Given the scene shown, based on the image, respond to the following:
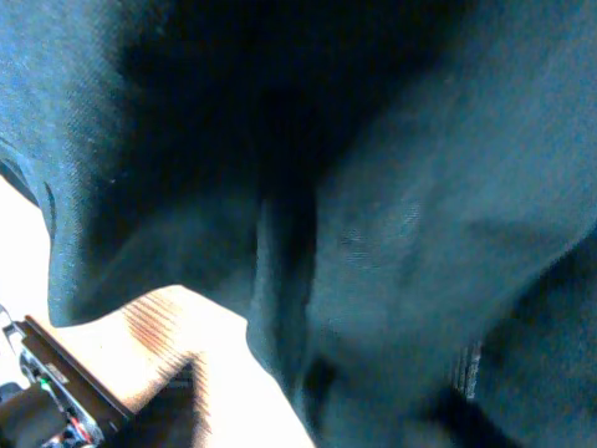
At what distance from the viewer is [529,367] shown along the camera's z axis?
94 mm

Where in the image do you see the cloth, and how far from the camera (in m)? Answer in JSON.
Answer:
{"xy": [401, 187], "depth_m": 0.095}

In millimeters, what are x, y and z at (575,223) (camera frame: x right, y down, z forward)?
(53, 0, 77)

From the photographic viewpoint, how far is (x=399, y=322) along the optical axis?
104 millimetres

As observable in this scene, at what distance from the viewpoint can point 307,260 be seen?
4.63 inches

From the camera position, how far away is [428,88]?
84mm

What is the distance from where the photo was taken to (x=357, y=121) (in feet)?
0.319

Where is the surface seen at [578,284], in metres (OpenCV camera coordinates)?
(0.058, 0.012, 0.082)

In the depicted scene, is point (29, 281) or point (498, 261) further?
point (29, 281)

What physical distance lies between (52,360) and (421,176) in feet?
1.684

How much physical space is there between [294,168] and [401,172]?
31 mm

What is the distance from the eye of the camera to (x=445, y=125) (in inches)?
3.31

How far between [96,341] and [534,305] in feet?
1.219

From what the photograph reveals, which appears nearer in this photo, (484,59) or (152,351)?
(484,59)

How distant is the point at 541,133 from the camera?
0.073 metres

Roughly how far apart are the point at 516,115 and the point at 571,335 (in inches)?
1.94

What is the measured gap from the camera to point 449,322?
99mm

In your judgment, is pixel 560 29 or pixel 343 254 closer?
pixel 560 29
